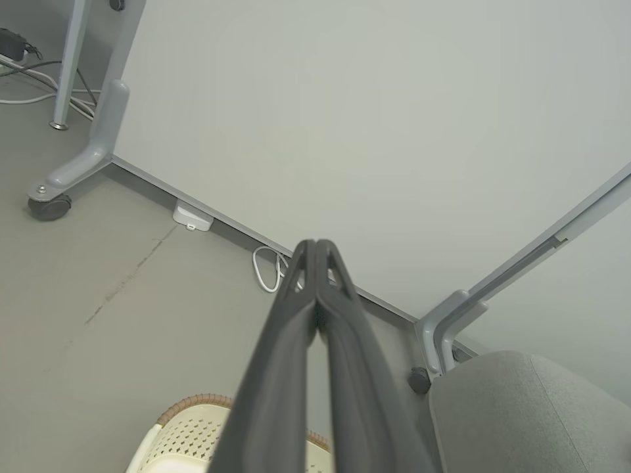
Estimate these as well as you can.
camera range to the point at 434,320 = 93.5 cm
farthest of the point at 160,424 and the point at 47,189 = The point at 47,189
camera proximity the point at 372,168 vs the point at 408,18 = The point at 408,18
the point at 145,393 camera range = 51.2 cm
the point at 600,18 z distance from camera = 50.1 cm
